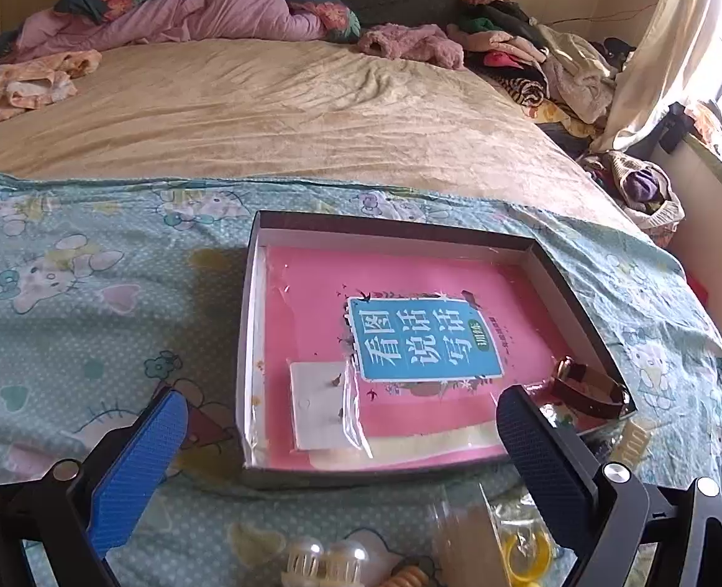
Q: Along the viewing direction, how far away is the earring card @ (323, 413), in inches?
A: 9.0
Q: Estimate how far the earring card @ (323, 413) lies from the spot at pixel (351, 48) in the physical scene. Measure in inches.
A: 54.0
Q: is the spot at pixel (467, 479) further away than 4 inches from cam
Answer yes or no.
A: yes
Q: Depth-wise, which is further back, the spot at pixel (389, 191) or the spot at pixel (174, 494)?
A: spot at pixel (389, 191)
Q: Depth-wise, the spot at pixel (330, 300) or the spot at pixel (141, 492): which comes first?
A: spot at pixel (141, 492)
